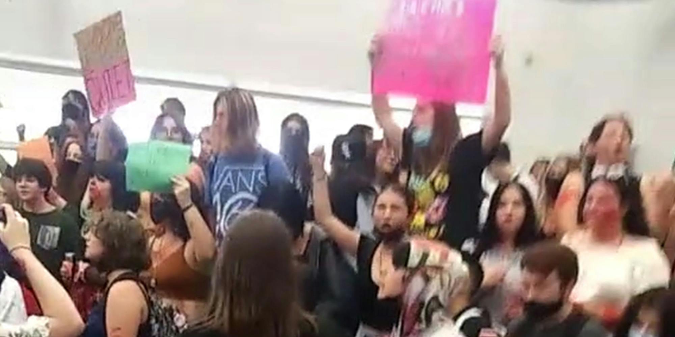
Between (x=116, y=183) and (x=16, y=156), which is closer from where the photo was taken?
(x=116, y=183)

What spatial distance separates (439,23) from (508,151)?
78 cm

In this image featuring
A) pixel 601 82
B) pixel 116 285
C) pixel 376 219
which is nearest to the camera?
pixel 116 285

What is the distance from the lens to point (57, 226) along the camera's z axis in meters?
4.72

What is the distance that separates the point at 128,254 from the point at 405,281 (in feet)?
2.91

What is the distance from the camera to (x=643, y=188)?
13.9 ft

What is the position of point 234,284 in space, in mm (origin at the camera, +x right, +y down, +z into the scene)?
(-227, 255, 2773)

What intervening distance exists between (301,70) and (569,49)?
1.76 meters

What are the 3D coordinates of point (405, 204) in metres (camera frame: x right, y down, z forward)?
(0.23, 0.12, 4.23)

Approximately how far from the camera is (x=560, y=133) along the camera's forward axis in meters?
6.73

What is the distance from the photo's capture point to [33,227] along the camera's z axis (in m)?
4.71

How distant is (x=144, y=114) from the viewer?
753 cm

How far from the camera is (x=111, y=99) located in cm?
524

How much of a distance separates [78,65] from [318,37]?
145 centimetres

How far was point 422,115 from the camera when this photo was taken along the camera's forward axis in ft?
14.6

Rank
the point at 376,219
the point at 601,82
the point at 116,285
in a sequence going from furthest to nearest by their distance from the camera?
the point at 601,82, the point at 376,219, the point at 116,285

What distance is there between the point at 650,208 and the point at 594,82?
242 centimetres

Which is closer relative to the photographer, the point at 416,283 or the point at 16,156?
the point at 416,283

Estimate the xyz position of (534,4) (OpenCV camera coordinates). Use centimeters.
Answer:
(107, -89, 683)

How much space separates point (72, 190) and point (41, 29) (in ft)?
8.58

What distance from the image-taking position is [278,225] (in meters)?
2.86

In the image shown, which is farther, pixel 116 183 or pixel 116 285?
pixel 116 183

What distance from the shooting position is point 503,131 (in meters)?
4.26
